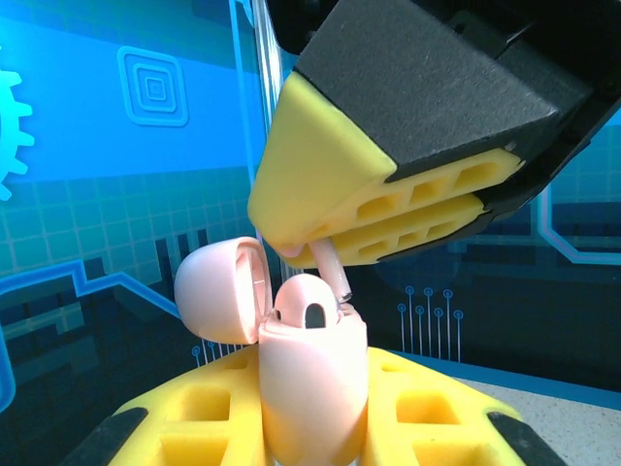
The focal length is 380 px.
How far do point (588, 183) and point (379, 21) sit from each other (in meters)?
0.621

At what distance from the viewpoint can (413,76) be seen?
3.11 inches

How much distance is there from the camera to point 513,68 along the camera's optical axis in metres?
0.082

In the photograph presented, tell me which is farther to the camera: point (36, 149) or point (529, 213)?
point (529, 213)

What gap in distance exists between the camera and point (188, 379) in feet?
0.229

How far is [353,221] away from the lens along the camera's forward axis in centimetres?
9.0

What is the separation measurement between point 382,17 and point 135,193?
0.565m

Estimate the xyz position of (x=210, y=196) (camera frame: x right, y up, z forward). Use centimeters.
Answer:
(-18.5, 6.6, 69.6)

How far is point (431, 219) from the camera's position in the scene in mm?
110

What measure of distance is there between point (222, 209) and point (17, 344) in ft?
1.229

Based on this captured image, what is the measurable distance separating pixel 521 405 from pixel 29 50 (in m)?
0.830

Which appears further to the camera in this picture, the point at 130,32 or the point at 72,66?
the point at 130,32

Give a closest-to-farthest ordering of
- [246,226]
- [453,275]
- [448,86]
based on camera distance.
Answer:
[448,86] → [453,275] → [246,226]

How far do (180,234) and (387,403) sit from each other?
626 mm

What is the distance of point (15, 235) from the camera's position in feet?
1.465

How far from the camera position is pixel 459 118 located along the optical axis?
2.91 inches

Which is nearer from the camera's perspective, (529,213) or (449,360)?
(529,213)

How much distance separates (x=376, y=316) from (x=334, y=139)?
0.758 meters

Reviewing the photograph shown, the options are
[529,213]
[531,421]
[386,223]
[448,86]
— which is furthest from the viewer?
[529,213]

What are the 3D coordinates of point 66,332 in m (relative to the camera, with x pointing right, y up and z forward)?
(-0.321, -0.131, 0.492)

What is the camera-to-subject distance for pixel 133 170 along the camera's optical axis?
1.877 ft

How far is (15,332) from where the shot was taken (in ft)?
1.461

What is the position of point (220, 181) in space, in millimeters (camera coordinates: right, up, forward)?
(-170, 97, 717)
